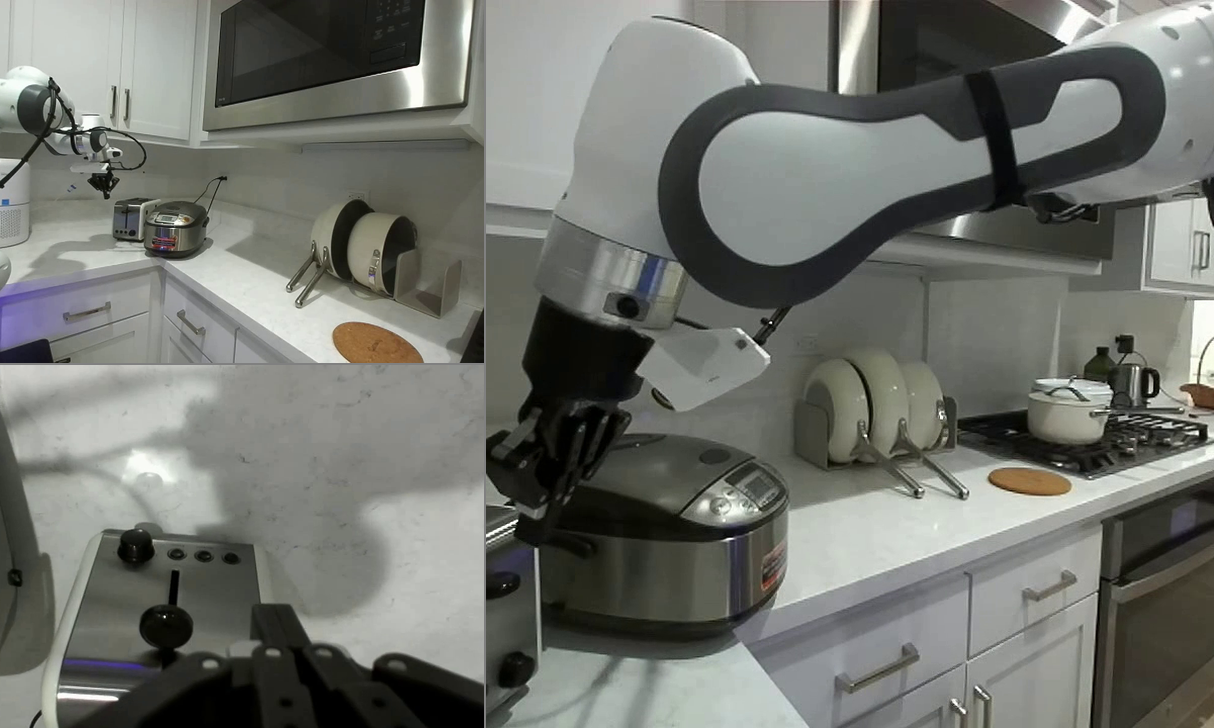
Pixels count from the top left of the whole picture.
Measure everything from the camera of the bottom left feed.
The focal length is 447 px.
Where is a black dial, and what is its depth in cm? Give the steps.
Location: (135, 545)
Endpoints: (131, 528), (138, 564)
Apparent span = √((138 - 131)² + (564 - 528)²) = 37 px
Physical span ≈ 2.9 cm
Depth = focal length · physical span / apparent span = 447 · 2.9 / 37 = 35.0 cm
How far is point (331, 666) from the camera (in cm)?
12.1
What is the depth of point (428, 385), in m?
0.32
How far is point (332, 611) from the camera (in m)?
0.47
